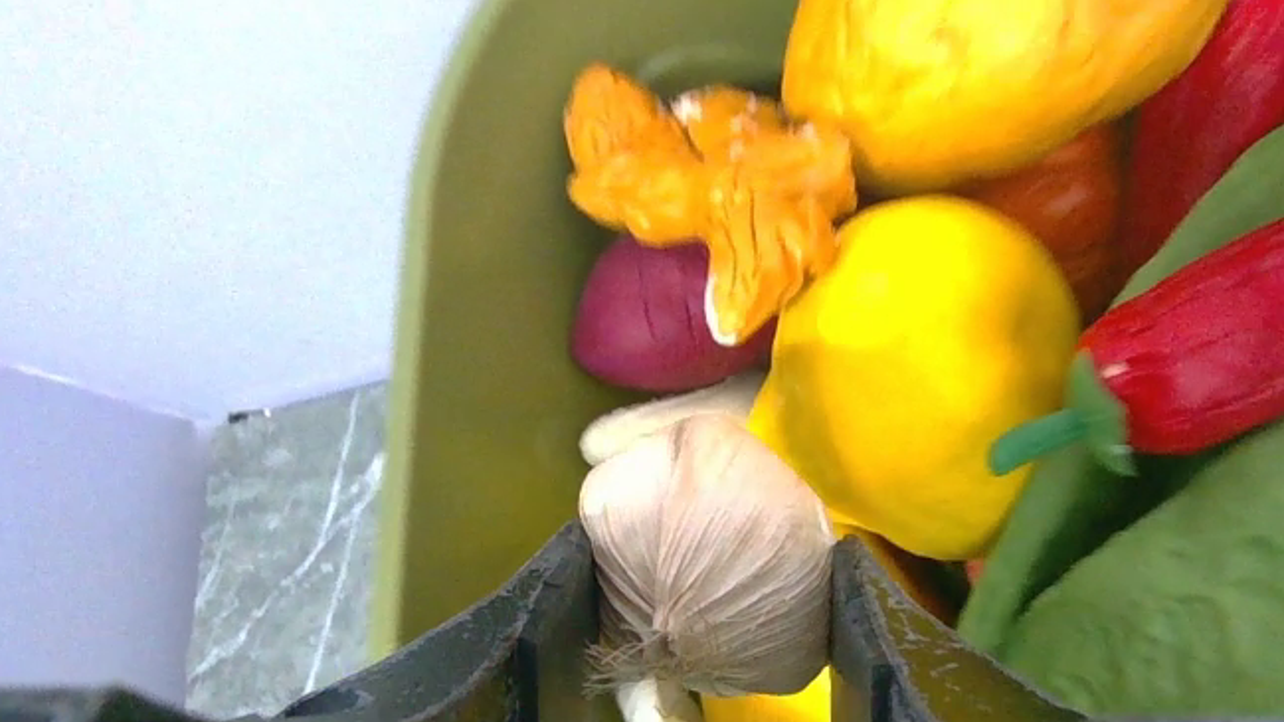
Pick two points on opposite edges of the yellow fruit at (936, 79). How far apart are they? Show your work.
True size ≈ 7.4 cm
Endpoints: (784, 79), (1168, 79)
Apparent size = 1168 - 784 = 384 px
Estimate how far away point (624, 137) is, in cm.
19.2
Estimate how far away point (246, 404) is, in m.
0.48
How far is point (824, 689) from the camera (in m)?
0.20
